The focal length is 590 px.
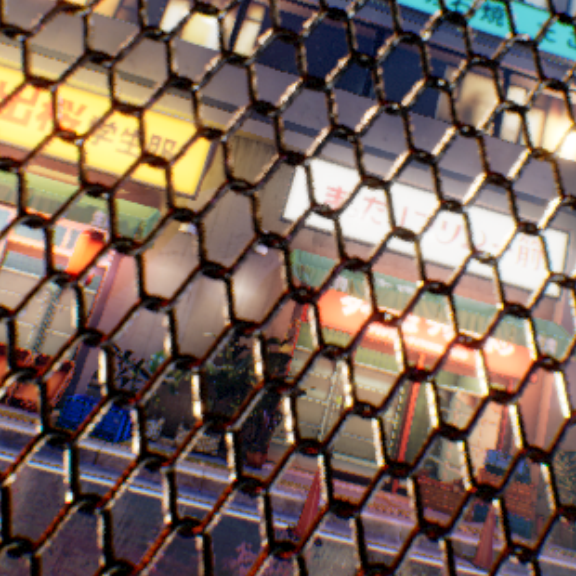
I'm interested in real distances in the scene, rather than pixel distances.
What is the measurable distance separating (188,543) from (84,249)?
5.49 meters

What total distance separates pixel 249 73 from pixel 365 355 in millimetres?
13755

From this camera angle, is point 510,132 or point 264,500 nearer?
point 264,500

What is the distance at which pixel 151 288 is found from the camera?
10.6 meters

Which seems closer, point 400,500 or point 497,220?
point 400,500

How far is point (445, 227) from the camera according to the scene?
1104 centimetres

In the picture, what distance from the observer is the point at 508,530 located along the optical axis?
1.46 ft

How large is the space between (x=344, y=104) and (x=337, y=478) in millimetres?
6675

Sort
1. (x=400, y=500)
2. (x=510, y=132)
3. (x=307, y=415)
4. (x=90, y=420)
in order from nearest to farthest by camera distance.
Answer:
(x=90, y=420) < (x=400, y=500) < (x=510, y=132) < (x=307, y=415)

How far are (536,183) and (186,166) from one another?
670cm

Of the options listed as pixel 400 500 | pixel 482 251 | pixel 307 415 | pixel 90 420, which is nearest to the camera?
pixel 90 420

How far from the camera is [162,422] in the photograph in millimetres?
9811

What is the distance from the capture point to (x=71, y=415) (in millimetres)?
9050

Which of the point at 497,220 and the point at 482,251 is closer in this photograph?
the point at 482,251

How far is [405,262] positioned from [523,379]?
1111 centimetres

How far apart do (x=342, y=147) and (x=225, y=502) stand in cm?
1085

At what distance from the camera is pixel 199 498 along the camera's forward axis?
26.2 ft

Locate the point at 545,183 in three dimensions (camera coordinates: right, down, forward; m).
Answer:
(5.06, -2.10, 11.19)

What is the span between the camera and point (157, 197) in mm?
10725

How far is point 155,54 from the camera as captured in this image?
10.6 meters

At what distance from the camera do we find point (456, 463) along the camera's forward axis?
13.0m

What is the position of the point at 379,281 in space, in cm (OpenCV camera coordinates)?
(165, -19, 1055)

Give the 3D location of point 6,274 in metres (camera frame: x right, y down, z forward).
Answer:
(-5.98, -0.42, 13.22)
